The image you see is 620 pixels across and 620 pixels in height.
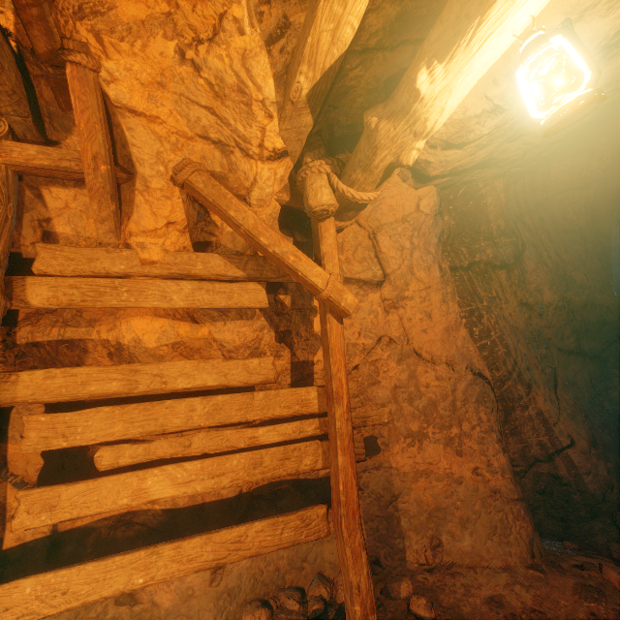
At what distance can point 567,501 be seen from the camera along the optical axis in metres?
3.81

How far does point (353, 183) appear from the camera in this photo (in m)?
2.64

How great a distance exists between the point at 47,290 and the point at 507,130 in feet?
14.2

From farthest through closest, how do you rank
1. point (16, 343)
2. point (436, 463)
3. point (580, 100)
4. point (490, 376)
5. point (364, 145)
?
point (490, 376)
point (436, 463)
point (16, 343)
point (364, 145)
point (580, 100)

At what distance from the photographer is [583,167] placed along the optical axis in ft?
15.6

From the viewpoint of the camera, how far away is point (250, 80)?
225cm

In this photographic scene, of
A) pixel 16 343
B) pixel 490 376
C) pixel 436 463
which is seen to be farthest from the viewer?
pixel 490 376

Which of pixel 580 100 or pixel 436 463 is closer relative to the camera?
pixel 580 100

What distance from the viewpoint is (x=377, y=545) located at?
3281mm

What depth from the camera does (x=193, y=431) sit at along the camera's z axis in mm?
2920

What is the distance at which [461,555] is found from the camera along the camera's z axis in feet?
10.5

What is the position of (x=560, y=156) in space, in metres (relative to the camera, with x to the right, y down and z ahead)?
(3.76, -2.30, 4.65)

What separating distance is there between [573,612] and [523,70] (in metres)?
4.04

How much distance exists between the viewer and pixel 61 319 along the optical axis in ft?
8.77

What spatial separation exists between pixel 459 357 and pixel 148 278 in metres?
3.66

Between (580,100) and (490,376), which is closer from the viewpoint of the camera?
(580,100)

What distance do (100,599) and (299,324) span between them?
2.63m

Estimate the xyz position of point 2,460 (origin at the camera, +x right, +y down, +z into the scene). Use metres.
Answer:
(-2.46, 1.21, 2.48)

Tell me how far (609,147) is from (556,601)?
18.7 feet

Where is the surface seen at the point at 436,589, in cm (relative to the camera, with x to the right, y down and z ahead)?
(121, 268, 297)

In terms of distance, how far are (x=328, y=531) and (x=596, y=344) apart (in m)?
5.47

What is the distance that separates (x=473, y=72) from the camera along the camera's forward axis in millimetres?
1668

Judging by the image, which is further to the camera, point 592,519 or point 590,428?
point 590,428
